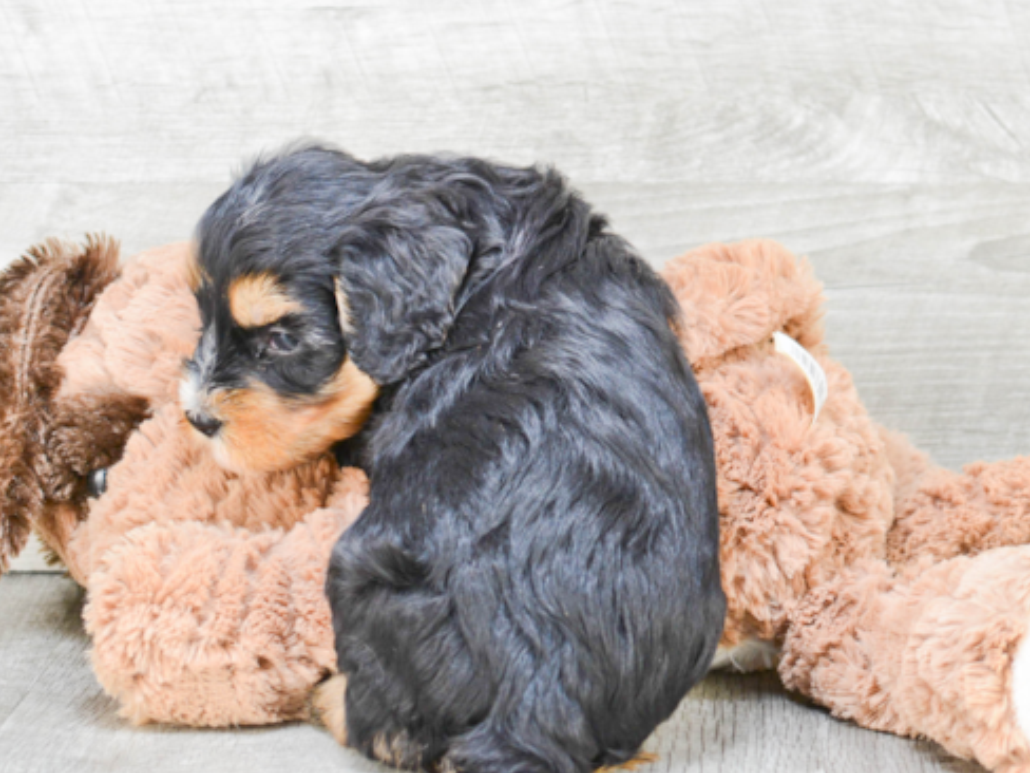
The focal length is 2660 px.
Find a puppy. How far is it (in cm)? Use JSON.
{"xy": [473, 465], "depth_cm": 92.8}
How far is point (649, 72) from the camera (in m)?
1.192
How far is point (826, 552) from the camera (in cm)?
103.3
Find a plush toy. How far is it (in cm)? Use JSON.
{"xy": [824, 545], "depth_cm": 102.8}
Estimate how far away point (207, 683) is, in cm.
99.7
